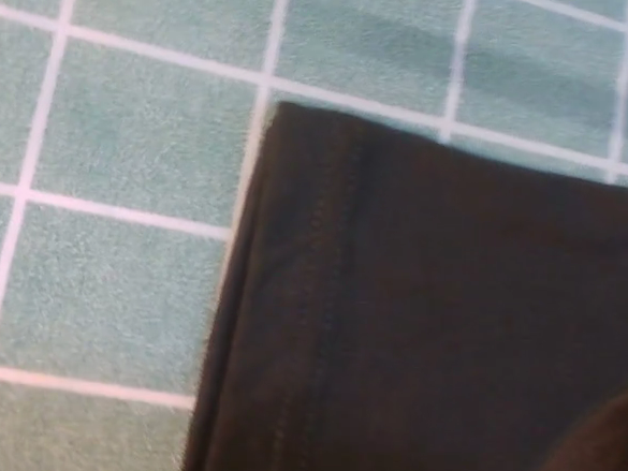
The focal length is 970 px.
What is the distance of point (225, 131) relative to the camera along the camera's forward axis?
23.2cm

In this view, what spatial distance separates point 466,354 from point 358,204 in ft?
0.148

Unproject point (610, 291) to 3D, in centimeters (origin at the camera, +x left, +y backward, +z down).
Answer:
(-7.6, -24.4, 1.4)

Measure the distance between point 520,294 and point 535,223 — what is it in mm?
19

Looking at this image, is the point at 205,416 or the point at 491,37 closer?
the point at 205,416

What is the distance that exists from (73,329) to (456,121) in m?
0.104

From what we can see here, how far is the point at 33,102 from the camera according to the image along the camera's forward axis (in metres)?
0.225

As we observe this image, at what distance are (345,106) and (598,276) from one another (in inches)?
3.07

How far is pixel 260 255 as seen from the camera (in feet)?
0.746

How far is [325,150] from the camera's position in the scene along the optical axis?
23.4cm

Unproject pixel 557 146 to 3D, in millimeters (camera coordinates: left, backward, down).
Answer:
(-64, -248, -23)

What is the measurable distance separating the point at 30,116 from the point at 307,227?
0.067 m

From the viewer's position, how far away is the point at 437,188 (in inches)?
9.41

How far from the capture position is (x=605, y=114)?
0.252 metres

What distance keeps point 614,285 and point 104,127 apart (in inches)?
5.18

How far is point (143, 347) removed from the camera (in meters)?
0.223

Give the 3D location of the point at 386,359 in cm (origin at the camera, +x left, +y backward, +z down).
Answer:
(-1.7, -23.1, 3.0)

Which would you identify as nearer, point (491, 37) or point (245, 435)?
point (245, 435)

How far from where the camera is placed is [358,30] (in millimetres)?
242

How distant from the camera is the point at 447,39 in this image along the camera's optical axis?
0.246 meters
